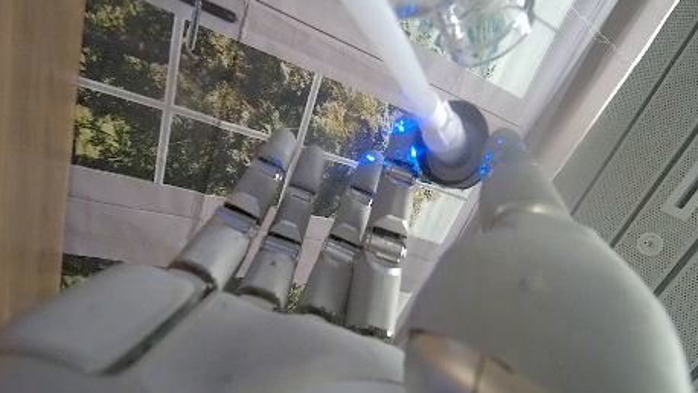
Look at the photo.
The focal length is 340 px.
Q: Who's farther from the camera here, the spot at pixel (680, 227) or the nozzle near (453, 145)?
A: the spot at pixel (680, 227)
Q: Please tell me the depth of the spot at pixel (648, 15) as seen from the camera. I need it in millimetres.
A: approx. 638 millimetres
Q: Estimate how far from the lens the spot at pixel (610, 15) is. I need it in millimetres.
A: approx. 649 millimetres
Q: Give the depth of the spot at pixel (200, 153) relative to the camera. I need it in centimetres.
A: approx. 56.6 centimetres
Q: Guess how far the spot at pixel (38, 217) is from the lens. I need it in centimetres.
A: approx. 43.7 centimetres
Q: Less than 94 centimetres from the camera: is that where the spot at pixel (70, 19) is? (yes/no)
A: yes
